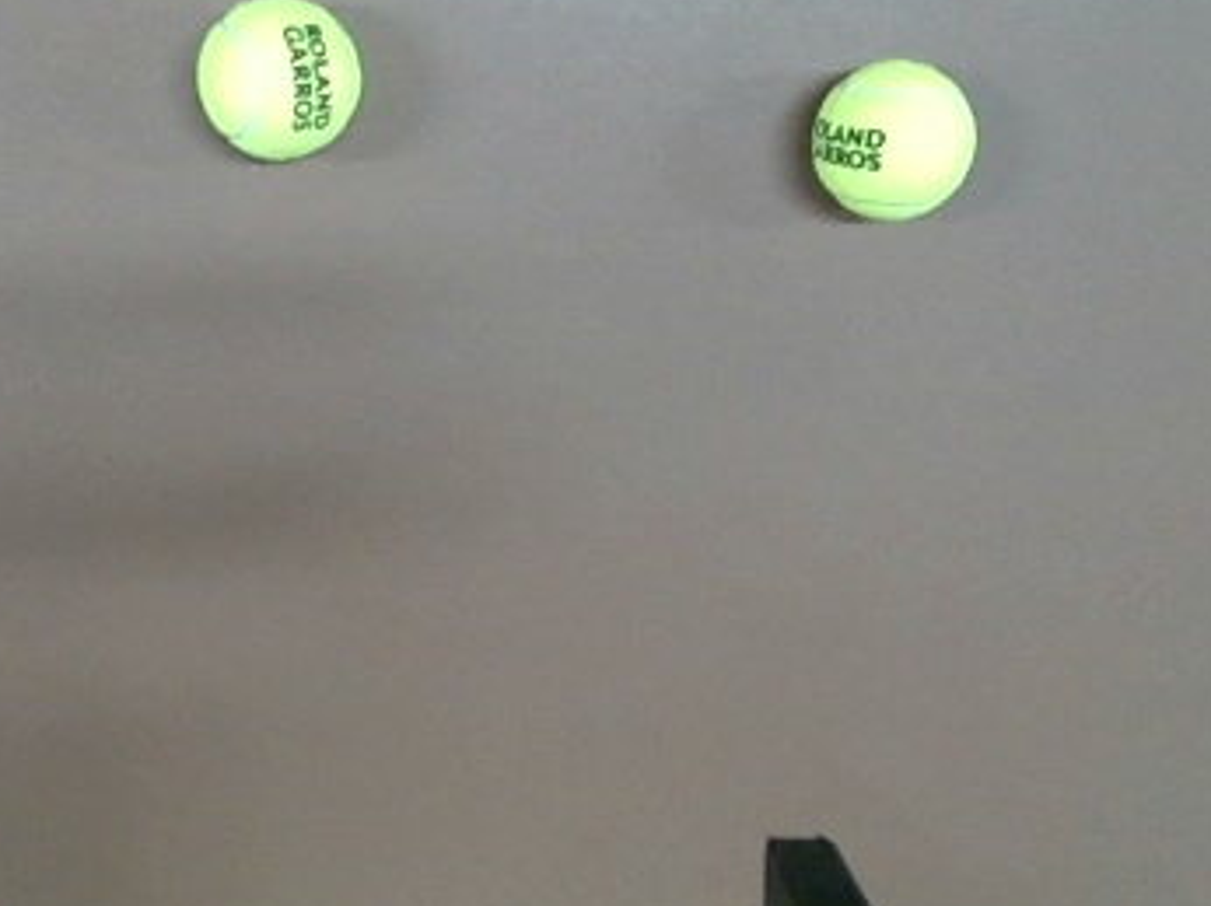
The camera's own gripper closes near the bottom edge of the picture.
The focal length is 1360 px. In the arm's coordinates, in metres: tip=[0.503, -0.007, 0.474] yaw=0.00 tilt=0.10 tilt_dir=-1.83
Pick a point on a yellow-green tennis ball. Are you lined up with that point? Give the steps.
Yellow-green tennis ball: pixel (281, 71)
Where the gripper would land: (448, 285)
Error right in the image ≈ -0.067 m
Error up in the image ≈ 0.097 m
Image right, in the arm's axes = (cos(yaw), sin(yaw)) = (cos(0.00), sin(0.00)) = (1.000, 0.000)
Image up, in the arm's axes = (-sin(yaw), cos(yaw)) = (0.000, 1.000)
Move = error right × image right + error up × image up = -0.067 × (1.000, 0.000) + 0.097 × (0.000, 1.000) = (-0.067, 0.097) m
New position = tip + move = (0.503, -0.007) + (-0.067, 0.097) = (0.436, 0.090) m
Length of the move = √((-0.067)² + 0.097²) = 0.118 m
Lined up (within 0.02 m)? 0.118 ≥ 0.02, so no
